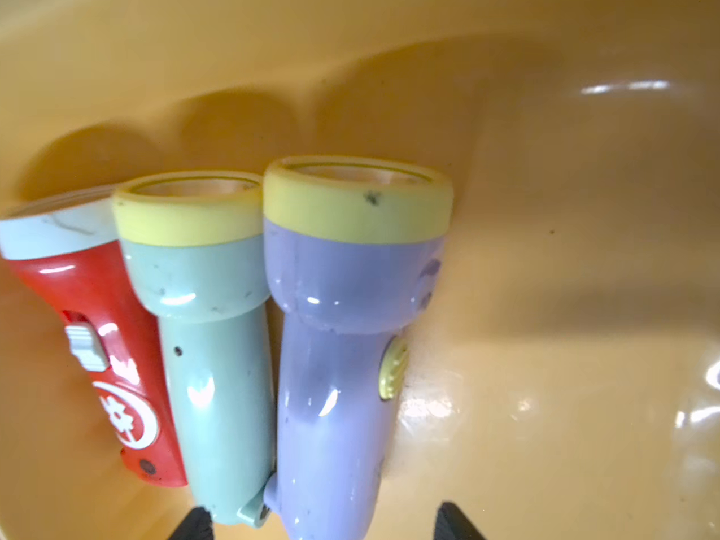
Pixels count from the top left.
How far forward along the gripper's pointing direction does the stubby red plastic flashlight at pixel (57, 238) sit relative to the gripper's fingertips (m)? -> 0.045m
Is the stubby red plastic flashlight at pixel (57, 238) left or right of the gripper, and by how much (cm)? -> Left 7.6cm
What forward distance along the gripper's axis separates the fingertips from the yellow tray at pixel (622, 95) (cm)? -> 3.6cm
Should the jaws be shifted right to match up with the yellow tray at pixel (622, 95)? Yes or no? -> Yes
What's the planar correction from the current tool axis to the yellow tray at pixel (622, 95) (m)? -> Right 0.071m; up 0.088m
